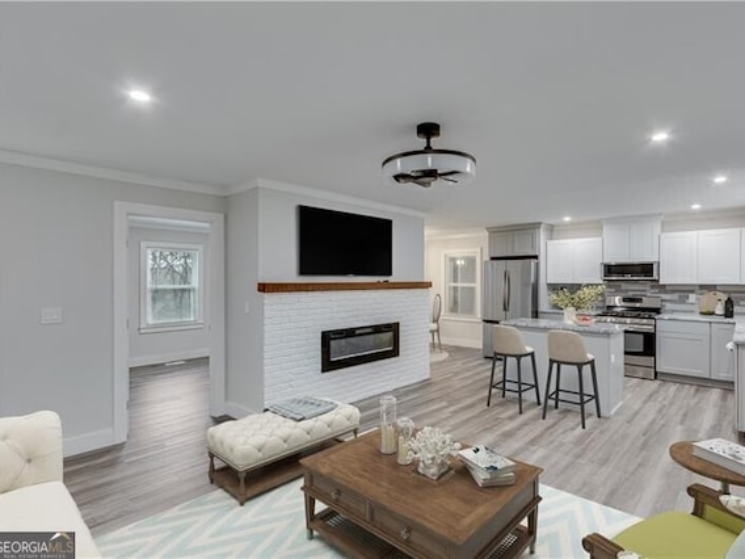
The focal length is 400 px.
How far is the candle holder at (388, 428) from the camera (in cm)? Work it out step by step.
Edge pixels: (388, 394), (388, 454)
True size ≈ 34.8 cm
Apparent size = 454 - 394 = 60 px
Depth = focal length * true size / apparent size = 400 * 34.8 / 60 = 232.0 cm
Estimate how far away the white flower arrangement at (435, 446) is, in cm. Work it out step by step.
Edge pixels: (410, 444), (460, 444)
True size ≈ 26.2 cm
Apparent size = 460 - 410 = 50 px
Depth = focal length * true size / apparent size = 400 * 26.2 / 50 = 209.6 cm
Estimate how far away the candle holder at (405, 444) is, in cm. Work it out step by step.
Edge pixels: (406, 416), (405, 465)
True size ≈ 26.5 cm
Apparent size = sqrt((406 - 405)^2 + (465 - 416)^2) = 49 px
Depth = focal length * true size / apparent size = 400 * 26.5 / 49 = 216.3 cm
